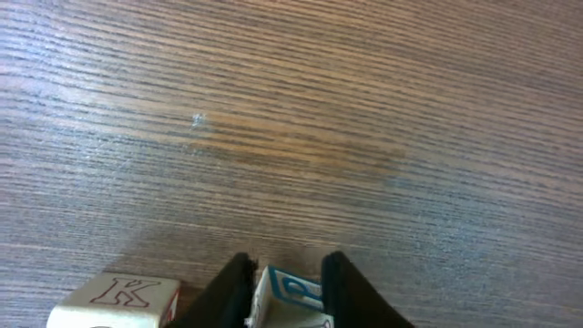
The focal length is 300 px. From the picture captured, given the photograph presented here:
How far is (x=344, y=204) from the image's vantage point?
12.6 centimetres

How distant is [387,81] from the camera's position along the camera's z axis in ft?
0.425

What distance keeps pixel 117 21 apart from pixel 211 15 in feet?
0.117

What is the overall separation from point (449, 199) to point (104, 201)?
0.476ft

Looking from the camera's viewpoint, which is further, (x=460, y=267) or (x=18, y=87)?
(x=460, y=267)

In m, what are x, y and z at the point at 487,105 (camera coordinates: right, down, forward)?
(0.091, -0.028, 0.137)

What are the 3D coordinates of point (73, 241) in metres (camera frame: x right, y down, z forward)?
(-0.083, 0.029, 0.110)

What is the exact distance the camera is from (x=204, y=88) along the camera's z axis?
0.118 m

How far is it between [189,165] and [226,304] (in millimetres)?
66

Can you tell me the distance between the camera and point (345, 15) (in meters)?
0.127

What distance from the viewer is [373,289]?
6.9 centimetres

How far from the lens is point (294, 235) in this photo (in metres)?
0.123

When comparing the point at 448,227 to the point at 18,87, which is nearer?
the point at 18,87

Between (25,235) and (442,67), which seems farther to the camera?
(442,67)

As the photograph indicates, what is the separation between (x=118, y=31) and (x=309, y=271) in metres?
0.122

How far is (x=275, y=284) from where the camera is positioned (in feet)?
0.334

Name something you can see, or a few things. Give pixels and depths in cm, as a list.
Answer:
- small wooden cube (293, 293): 10.0 cm
- pale cube (119, 296): 9.4 cm

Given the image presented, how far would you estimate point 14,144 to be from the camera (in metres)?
0.107
